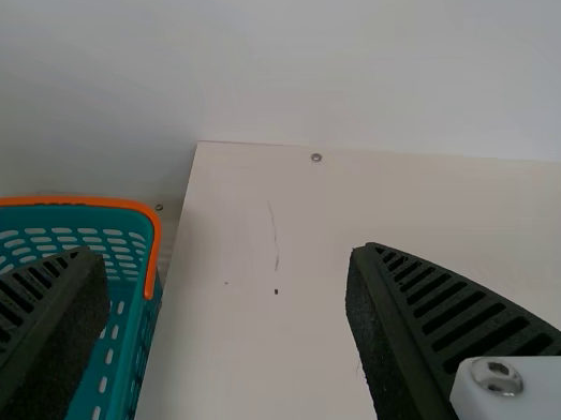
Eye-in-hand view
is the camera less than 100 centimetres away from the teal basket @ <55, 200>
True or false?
true
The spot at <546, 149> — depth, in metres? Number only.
0.647
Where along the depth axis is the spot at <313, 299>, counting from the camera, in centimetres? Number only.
51.8
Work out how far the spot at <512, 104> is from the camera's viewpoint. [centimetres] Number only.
59.1
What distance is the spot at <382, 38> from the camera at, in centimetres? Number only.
52.6
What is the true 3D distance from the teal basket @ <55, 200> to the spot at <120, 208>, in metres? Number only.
0.095
